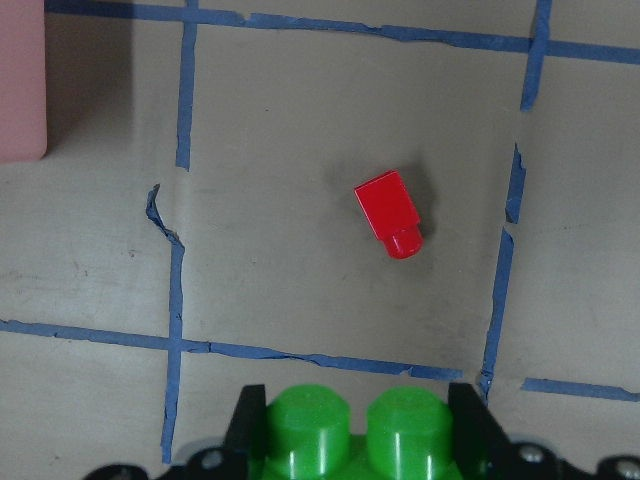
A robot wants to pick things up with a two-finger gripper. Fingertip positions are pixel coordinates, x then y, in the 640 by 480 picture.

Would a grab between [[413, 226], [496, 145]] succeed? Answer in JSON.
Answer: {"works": false, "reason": "finger_hits_object"}

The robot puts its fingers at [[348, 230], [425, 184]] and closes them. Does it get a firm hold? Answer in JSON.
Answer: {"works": true}

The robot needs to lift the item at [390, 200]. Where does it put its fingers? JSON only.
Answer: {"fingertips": [[356, 232], [425, 199]]}

